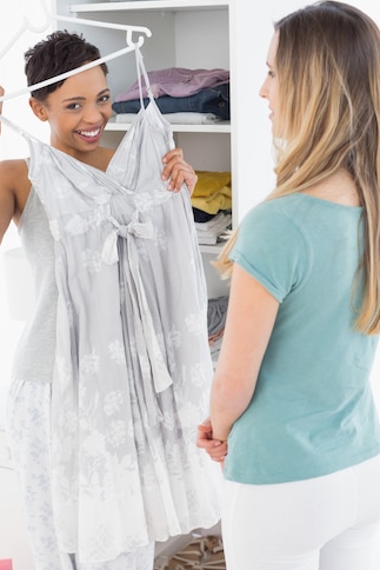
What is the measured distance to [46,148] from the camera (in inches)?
71.9

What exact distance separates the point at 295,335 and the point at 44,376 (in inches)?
30.0

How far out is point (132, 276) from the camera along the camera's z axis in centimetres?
189

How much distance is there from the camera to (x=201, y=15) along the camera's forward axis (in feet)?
8.04

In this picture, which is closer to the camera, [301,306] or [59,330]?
[301,306]

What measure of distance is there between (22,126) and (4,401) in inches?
33.4

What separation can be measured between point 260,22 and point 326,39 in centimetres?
80

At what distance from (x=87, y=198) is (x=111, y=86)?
544mm

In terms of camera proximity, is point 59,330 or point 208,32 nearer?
point 59,330

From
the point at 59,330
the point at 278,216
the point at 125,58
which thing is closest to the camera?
the point at 278,216

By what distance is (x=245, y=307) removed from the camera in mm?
1285

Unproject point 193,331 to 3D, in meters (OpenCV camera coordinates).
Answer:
(0.01, 0.10, 1.94)

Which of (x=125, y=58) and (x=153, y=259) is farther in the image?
(x=125, y=58)

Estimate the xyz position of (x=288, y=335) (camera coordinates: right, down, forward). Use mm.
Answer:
(145, 73, 1331)

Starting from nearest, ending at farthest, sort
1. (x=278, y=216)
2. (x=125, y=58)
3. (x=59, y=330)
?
1. (x=278, y=216)
2. (x=59, y=330)
3. (x=125, y=58)

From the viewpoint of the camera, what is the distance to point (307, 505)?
135 cm

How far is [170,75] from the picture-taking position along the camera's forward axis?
2223 millimetres

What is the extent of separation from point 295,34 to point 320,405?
0.54 m

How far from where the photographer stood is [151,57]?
2.39 metres

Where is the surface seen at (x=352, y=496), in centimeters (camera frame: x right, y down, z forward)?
(25, 32, 139)

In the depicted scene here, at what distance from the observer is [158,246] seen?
6.31ft

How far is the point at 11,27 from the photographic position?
2.74 m

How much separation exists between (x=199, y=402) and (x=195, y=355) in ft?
0.34
